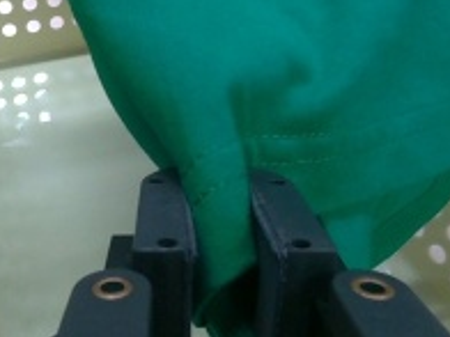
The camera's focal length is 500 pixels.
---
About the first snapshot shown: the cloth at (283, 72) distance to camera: 13 centimetres
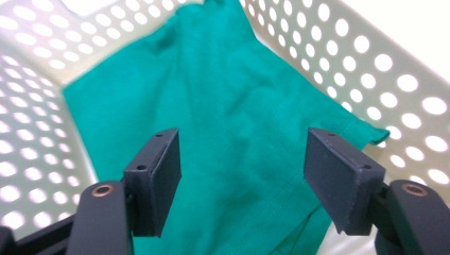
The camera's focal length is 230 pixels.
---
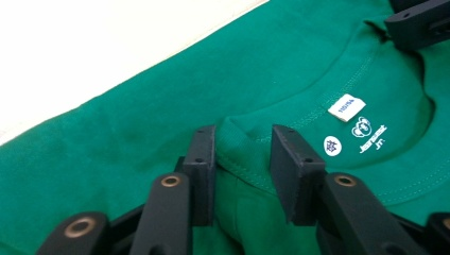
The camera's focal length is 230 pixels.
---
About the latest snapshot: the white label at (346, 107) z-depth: 13 centimetres
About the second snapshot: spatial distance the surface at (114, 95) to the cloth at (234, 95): 10 centimetres
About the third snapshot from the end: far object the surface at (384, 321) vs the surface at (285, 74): The surface at (285, 74)
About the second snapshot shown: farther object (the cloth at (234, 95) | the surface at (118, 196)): The cloth at (234, 95)
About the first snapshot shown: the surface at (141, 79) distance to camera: 11 centimetres
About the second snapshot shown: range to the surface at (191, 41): 19 centimetres
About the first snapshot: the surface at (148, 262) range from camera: 8 centimetres
